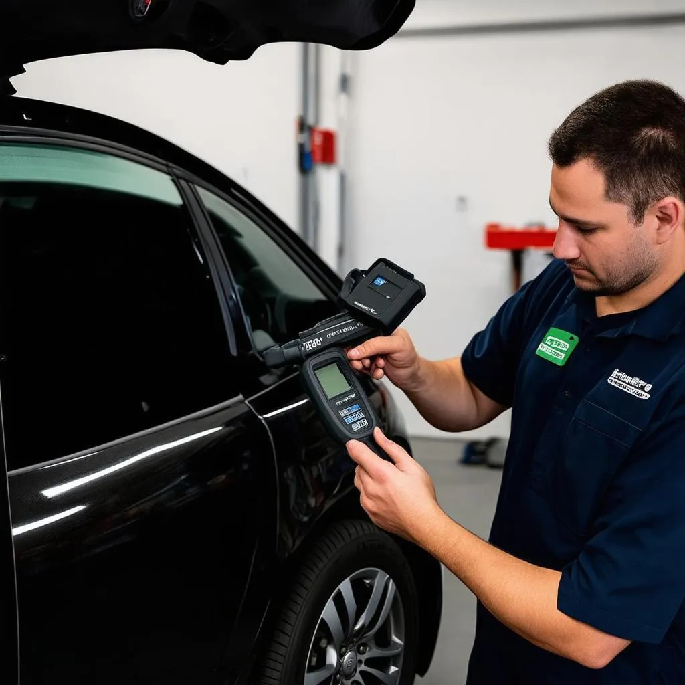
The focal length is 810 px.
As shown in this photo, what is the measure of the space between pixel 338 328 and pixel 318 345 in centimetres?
6

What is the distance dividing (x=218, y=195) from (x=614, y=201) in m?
0.98

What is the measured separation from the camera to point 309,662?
69.8 inches

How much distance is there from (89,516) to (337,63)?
4.12m

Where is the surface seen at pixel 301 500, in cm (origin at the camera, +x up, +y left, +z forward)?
(-34, 9, 172)

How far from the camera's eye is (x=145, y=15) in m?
1.18

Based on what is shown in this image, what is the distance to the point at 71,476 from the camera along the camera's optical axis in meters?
1.29

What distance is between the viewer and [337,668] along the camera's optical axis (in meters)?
1.83

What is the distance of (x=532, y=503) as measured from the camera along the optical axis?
1370 millimetres

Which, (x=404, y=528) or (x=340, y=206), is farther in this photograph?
(x=340, y=206)

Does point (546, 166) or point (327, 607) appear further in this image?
point (546, 166)

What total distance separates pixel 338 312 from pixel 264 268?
0.74 ft

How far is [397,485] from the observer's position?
1228mm

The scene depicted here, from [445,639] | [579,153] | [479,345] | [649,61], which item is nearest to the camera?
[579,153]

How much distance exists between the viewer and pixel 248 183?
5.04 meters

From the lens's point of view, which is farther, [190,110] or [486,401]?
[190,110]

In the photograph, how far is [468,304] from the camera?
4.99m

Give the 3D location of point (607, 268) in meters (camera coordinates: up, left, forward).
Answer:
(0.11, -0.39, 1.19)

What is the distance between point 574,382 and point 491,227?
337 centimetres

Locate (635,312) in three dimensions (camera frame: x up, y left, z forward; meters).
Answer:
(0.05, -0.45, 1.26)

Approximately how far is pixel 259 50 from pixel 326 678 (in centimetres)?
392

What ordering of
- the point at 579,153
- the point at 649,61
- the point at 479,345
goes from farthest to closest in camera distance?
the point at 649,61, the point at 479,345, the point at 579,153

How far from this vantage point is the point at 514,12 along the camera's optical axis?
15.1 ft
